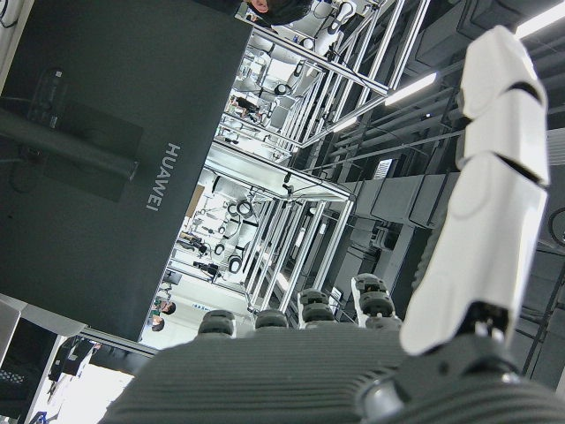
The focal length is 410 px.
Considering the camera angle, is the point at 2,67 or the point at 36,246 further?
the point at 2,67

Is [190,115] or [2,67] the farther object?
[2,67]

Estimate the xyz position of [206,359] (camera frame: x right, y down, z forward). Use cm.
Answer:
(-1.7, 3.2, 9.1)

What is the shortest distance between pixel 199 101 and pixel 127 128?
116 mm

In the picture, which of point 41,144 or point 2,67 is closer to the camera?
point 41,144

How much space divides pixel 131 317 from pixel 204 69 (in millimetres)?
403

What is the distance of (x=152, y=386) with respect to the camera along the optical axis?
0.085 meters

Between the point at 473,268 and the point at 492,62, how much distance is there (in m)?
0.052

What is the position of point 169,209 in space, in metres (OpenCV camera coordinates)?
(-0.178, -0.008, 0.635)

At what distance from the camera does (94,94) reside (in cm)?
61.3

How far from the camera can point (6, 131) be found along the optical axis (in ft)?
1.700

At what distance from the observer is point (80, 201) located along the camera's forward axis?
62.2 cm

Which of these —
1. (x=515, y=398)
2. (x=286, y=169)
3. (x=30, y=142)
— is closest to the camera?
(x=515, y=398)

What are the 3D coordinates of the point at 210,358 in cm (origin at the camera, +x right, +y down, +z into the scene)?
(-1.6, 3.2, 9.1)

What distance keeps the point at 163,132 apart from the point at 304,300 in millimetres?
505

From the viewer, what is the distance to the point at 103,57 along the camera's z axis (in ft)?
2.003

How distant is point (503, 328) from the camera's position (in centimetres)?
7.1

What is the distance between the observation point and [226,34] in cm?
61.9

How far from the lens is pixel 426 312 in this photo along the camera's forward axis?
7.7 cm

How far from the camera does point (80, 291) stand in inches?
25.06

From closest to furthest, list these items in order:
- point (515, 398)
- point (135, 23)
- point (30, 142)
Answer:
point (515, 398)
point (30, 142)
point (135, 23)

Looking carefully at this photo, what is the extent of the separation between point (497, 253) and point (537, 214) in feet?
0.049

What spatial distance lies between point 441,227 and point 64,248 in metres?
0.658
